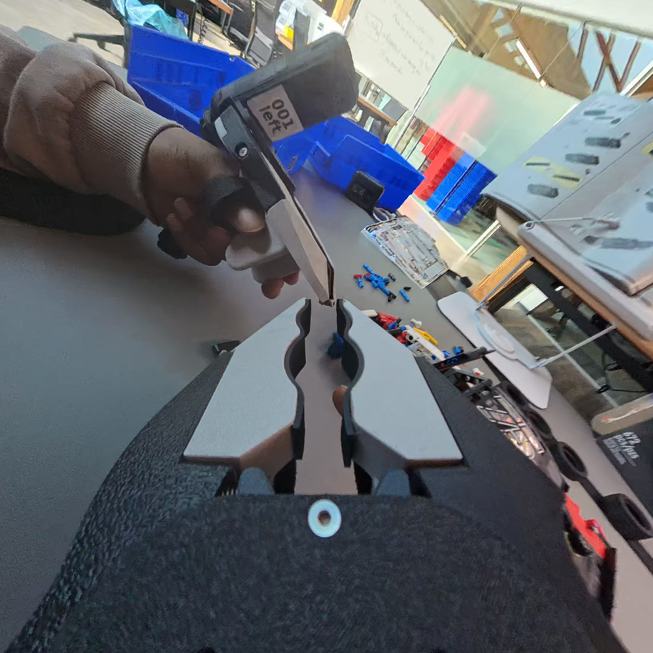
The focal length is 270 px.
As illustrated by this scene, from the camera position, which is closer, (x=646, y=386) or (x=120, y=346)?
(x=120, y=346)

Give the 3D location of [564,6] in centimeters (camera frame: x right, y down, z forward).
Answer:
(265.9, -358.4, 306.6)

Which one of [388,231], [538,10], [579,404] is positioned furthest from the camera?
[538,10]

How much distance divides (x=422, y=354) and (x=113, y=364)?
0.260m

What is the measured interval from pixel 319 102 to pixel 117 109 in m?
0.141

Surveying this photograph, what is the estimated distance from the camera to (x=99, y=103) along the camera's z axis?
0.185 meters

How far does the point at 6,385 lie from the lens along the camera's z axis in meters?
0.141

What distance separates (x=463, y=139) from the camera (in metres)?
4.120

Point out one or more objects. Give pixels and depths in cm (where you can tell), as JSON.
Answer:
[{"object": "grey pin", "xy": [330, 302]}, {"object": "stand", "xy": [582, 267], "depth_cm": 35.0}]

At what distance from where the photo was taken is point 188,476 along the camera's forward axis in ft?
0.196

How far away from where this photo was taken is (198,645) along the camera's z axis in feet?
0.121

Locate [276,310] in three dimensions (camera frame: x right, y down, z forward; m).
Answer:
(-0.050, -0.016, 0.274)

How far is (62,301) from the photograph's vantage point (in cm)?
18.2

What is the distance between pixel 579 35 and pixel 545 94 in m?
0.862

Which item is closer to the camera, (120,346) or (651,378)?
(120,346)

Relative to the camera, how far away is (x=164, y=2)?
1796mm

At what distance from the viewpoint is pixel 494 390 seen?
235 millimetres

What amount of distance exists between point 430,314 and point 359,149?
403 millimetres
